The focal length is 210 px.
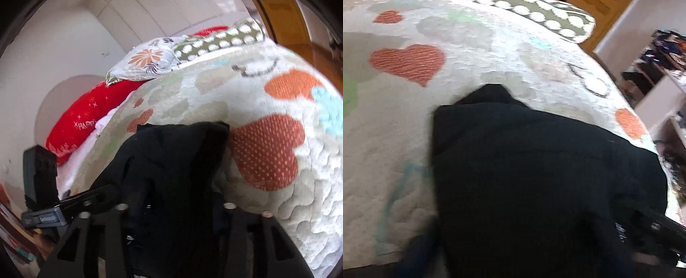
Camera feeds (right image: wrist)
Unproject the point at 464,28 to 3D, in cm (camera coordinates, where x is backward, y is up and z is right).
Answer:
(-29.5, 18.1, -8.0)

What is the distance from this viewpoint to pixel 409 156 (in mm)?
131

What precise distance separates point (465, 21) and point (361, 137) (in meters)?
0.277

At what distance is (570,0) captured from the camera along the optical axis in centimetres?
215.9

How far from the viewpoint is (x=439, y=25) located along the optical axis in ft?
0.905

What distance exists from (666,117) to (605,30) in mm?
2021

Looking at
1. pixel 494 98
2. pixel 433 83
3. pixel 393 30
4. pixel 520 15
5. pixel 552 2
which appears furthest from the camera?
pixel 552 2

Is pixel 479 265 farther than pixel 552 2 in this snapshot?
No

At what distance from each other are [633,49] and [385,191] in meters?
2.914

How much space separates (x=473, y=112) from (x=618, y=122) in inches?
9.90

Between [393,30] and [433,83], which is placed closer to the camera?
[433,83]

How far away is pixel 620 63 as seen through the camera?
7.924 ft

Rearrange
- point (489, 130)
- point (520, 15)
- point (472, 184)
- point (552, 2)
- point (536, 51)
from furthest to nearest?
point (552, 2), point (520, 15), point (536, 51), point (489, 130), point (472, 184)

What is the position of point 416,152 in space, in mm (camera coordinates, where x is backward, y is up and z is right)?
(-135, -8, -70)

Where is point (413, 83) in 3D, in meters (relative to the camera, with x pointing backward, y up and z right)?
(-0.181, 0.057, -0.098)

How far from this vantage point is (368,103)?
0.142 m

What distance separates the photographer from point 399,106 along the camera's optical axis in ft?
0.507

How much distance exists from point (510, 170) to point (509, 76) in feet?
0.567

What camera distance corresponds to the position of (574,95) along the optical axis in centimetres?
29.8

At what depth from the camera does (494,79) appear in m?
0.243

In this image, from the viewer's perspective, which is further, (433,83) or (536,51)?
(536,51)

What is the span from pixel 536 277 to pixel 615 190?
0.274ft

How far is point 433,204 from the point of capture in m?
0.117
